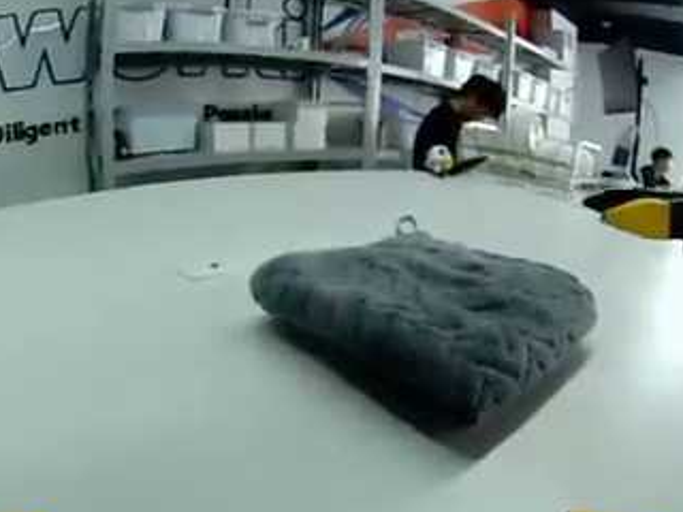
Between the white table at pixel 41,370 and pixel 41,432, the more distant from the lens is the white table at pixel 41,370.
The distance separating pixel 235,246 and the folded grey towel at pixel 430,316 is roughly thirty-one centimetres.
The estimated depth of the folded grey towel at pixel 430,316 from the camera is twenty-three centimetres.
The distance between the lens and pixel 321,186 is ninety-four centimetres.
